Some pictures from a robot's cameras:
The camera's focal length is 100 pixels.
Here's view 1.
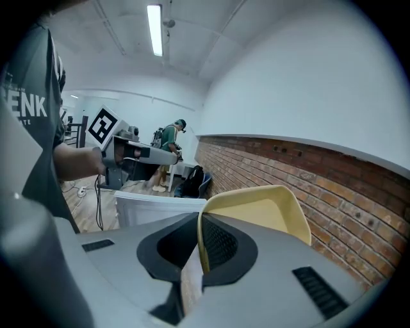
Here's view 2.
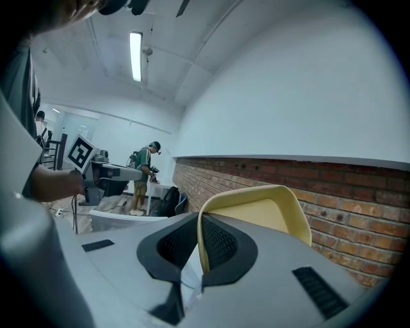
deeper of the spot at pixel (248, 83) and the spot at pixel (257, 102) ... spot at pixel (248, 83)
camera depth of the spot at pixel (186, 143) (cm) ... 176.0
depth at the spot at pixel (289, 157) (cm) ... 38.5
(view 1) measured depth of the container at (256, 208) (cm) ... 13.2
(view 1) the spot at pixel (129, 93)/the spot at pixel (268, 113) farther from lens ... spot at pixel (129, 93)
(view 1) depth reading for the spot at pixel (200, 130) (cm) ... 226.3
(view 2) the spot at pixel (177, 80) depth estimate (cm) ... 197.3
